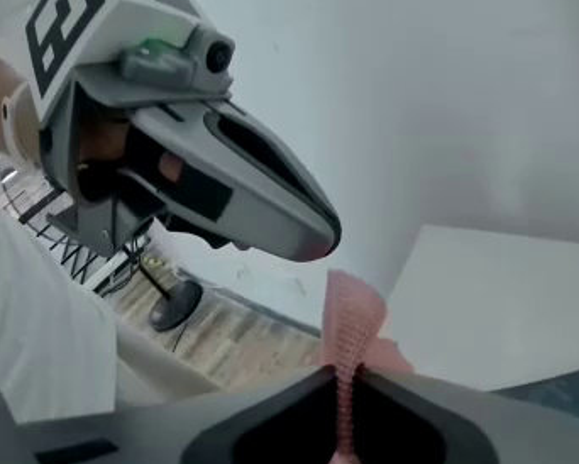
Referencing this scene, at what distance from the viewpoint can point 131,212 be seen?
0.132 m

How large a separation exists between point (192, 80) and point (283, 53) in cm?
33.5

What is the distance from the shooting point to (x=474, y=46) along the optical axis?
20.8 cm

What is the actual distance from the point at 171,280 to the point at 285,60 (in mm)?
1679

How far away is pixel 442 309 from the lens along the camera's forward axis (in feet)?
0.639

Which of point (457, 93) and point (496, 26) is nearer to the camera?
point (496, 26)

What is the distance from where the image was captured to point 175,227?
175 millimetres

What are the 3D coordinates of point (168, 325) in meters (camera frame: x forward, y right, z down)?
(1.358, -0.681, 0.507)

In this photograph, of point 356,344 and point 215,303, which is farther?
point 215,303

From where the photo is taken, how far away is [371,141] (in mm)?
373

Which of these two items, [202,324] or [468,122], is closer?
[468,122]

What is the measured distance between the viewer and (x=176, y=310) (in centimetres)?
140.3

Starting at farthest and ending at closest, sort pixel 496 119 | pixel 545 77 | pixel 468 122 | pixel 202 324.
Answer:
1. pixel 202 324
2. pixel 468 122
3. pixel 496 119
4. pixel 545 77

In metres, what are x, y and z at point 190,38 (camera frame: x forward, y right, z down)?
(0.117, -0.056, -0.100)

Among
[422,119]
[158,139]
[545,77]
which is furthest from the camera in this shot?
[422,119]

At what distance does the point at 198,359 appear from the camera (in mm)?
1155

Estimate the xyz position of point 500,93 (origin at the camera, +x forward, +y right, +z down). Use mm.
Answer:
(217, 238, -168)

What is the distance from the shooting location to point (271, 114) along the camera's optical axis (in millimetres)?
474

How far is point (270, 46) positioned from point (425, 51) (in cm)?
25.9

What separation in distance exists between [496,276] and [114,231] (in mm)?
302

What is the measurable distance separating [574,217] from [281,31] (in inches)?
20.48

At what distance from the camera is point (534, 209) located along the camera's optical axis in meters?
0.254

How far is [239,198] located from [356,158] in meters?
0.347
